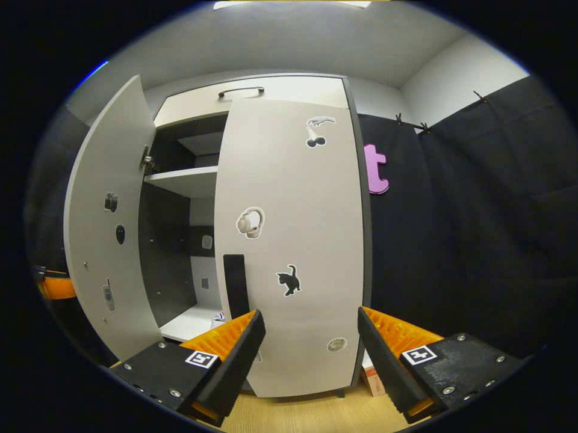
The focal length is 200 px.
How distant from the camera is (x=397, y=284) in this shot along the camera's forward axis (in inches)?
28.50

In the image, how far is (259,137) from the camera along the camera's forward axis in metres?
0.330

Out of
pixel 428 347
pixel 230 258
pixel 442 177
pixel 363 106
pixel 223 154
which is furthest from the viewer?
pixel 363 106

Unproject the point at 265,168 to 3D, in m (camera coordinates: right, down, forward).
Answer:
(-0.042, -0.094, 0.320)

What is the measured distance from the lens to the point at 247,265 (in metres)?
0.294

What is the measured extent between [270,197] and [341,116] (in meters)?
0.253

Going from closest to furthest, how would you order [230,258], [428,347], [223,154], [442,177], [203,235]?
[428,347] < [230,258] < [223,154] < [203,235] < [442,177]

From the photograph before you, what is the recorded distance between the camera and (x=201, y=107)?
401 millimetres

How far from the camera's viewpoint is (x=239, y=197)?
0.309 metres

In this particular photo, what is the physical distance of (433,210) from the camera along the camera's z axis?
2.543 ft

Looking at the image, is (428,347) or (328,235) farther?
(328,235)

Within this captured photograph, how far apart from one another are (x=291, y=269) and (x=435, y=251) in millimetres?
856

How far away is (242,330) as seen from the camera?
0.358ft

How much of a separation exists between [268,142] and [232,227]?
0.600 ft

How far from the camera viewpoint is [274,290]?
29.0 centimetres

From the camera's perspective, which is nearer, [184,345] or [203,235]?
[184,345]

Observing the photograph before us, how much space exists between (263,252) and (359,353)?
0.313m

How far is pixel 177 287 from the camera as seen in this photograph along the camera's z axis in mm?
505

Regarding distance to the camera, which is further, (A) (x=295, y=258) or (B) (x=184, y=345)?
(A) (x=295, y=258)

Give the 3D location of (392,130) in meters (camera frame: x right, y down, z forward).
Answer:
(0.571, -0.563, 0.872)

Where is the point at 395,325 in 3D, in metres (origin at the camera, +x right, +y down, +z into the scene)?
(0.068, 0.082, 0.092)

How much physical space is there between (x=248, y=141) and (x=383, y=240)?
709mm

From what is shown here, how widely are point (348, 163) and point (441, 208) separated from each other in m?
0.818
